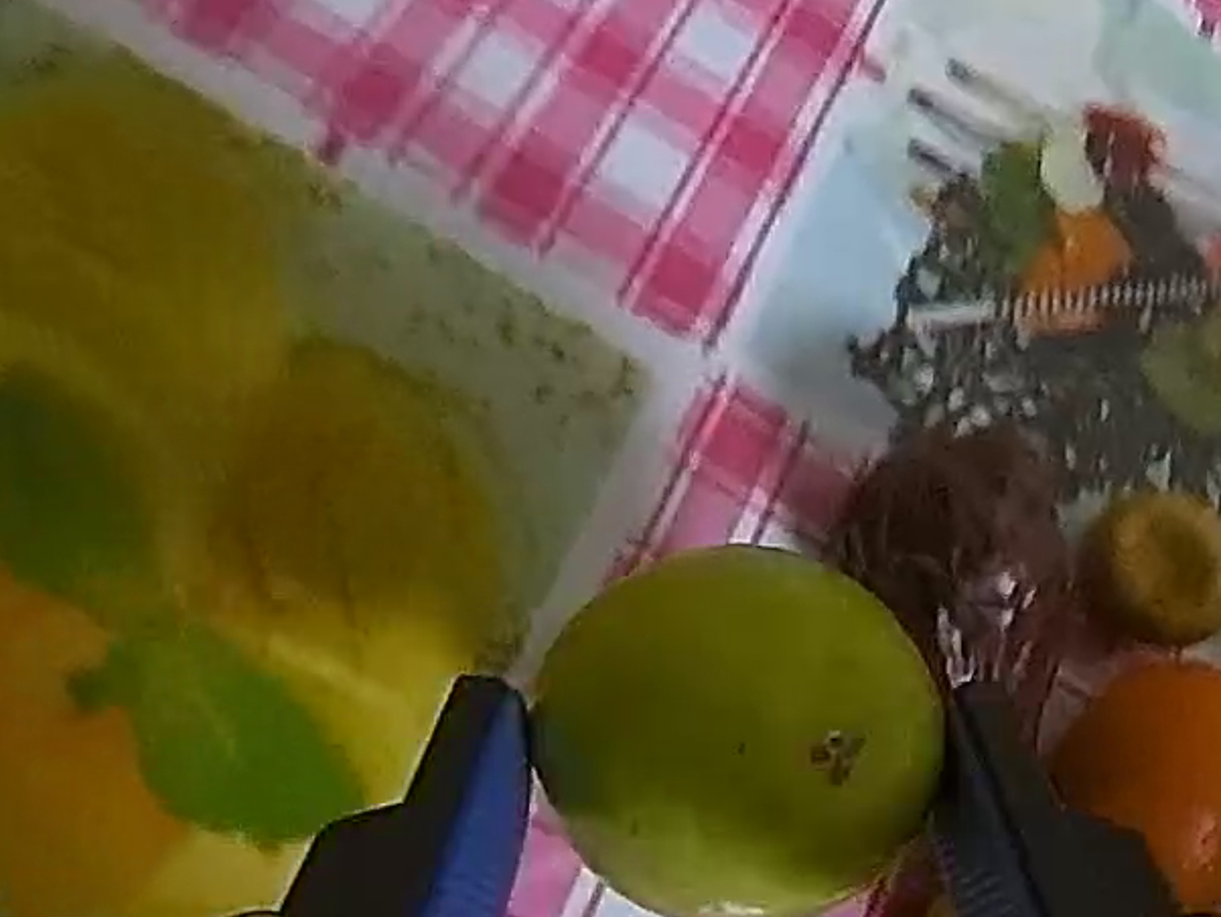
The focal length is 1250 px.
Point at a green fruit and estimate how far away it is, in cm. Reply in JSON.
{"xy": [733, 707], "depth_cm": 10.5}
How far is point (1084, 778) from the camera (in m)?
0.159
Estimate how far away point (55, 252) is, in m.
0.148
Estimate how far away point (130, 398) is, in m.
0.147
